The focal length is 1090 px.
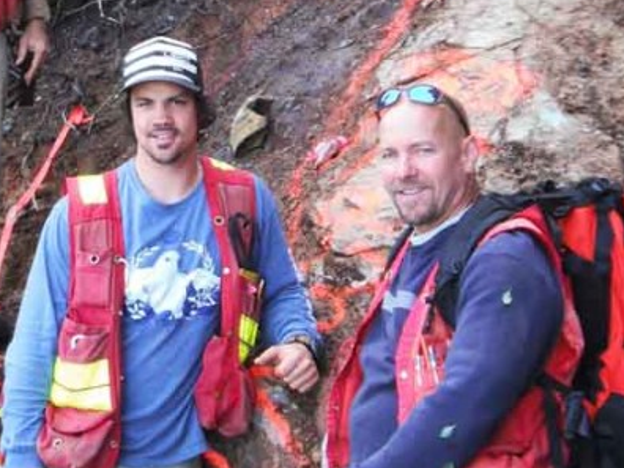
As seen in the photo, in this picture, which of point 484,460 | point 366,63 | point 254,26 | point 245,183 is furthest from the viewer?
point 254,26

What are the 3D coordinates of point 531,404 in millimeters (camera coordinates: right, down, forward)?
(541, 421, 2753)

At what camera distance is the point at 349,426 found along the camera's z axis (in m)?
3.20

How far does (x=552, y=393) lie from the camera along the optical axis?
2.76 meters

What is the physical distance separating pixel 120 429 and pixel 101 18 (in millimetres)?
4243

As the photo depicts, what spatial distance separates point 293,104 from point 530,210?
10.1 ft

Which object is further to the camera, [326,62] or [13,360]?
[326,62]

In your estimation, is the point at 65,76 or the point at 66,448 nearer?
the point at 66,448

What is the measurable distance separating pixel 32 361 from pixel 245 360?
750 millimetres

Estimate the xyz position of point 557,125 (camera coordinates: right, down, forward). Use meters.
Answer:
(1.04, -0.46, 4.72)

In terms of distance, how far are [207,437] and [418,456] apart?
1611 millimetres

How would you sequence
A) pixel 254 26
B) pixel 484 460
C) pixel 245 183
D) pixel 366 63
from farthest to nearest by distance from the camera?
pixel 254 26 → pixel 366 63 → pixel 245 183 → pixel 484 460

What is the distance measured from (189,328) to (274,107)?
2307 mm

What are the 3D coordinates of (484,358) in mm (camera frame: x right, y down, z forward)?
(407, 296, 2631)

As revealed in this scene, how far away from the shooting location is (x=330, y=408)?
10.9 ft

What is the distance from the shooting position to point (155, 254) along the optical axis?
372cm

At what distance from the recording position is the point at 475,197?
123 inches

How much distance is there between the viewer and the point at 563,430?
2.76m

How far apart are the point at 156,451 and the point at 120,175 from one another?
1.00 meters

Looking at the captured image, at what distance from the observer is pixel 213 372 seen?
12.3 ft

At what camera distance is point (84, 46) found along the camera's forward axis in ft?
23.8

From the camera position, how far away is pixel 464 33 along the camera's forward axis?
17.4 ft

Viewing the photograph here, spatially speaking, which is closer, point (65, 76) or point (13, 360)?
point (13, 360)
